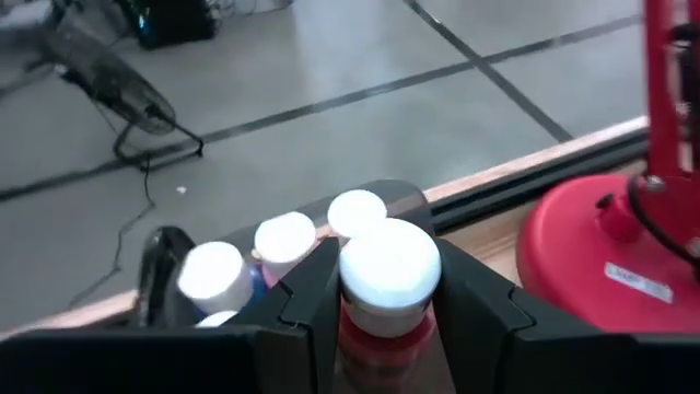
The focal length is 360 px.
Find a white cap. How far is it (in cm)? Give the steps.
Pixel: (214, 280)
Endpoints: (194, 301), (240, 255)
Apparent size = √((240 - 194)² + (301 - 255)²) = 65 px
Real size ≈ 2.5 cm
Depth = focal length × real size / apparent size = 360 × 2.5 / 65 = 13.8 cm
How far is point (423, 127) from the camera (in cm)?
162.2
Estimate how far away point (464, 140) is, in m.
1.55
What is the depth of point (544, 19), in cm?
217.9
